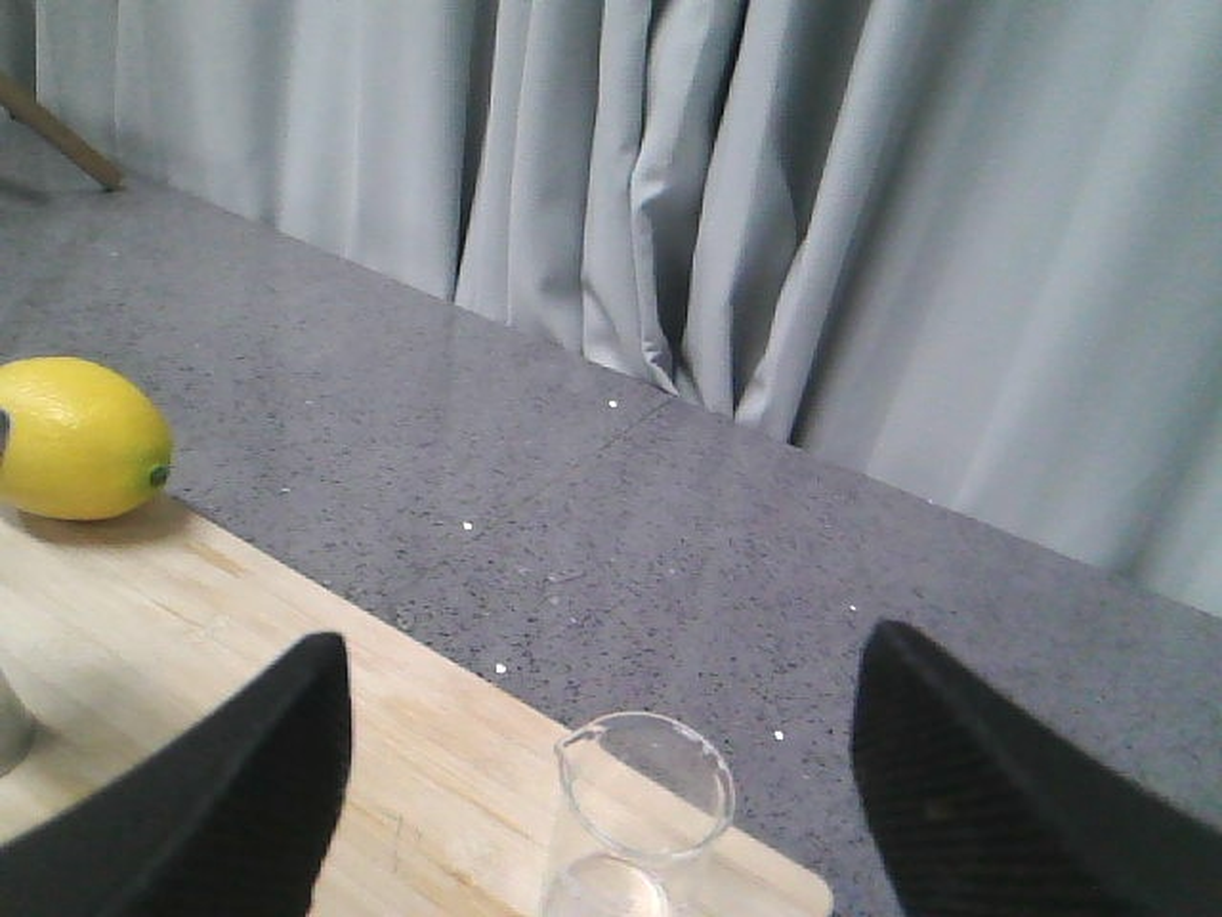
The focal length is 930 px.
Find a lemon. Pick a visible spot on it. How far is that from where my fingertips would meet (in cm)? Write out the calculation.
Where the fingertips would meet: pixel (623, 692), depth ≈ 11.7 cm
Lemon: pixel (86, 444), depth ≈ 36.6 cm
Forward = object depth - fingertip depth = 36.6 - 11.7 = 24.9 cm
Right of the fingertips ≈ -20.7 cm
Down from the fingertips ≈ -3.0 cm
Straight-line distance = √(forward² + right² + down²) = √(24.9² + (-20.7)² + (-3.0)²) = 32.5 cm
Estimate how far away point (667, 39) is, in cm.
55.7
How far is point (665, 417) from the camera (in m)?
0.627
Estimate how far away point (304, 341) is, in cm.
62.6
